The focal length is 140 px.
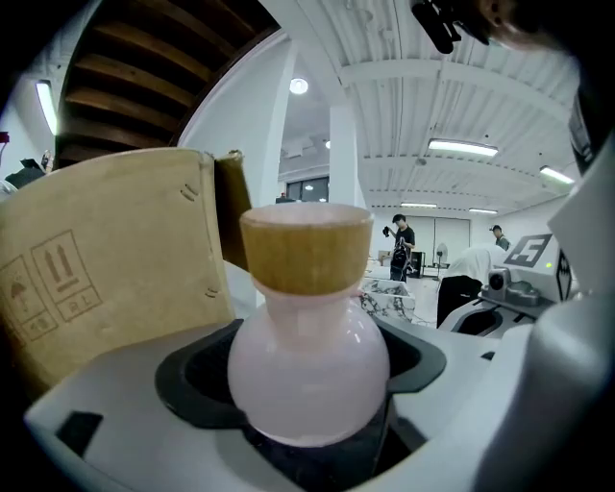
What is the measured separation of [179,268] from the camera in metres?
0.13

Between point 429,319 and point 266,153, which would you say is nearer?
point 266,153

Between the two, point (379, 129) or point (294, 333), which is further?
point (379, 129)

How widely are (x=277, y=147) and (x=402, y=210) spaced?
238.61 inches

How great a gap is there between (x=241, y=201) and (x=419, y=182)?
4806mm

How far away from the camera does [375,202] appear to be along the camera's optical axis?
17.033 feet

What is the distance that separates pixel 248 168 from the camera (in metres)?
0.59

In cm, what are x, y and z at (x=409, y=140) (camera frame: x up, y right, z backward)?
(187.5, 179.6, -188.6)

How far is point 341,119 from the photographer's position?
127.7cm

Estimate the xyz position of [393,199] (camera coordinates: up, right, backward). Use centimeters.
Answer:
(174.4, 311.5, -465.9)

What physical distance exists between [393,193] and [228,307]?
5.55 meters

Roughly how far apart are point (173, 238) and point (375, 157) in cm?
354.1

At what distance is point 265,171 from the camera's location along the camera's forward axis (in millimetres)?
559

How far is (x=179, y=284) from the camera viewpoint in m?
0.13

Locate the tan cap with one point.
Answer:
[306,249]

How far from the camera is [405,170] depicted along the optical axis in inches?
112.77

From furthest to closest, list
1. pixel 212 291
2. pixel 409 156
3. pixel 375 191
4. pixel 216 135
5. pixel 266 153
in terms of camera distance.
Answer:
pixel 375 191 → pixel 409 156 → pixel 216 135 → pixel 266 153 → pixel 212 291

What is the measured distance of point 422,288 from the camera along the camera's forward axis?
137.04 inches
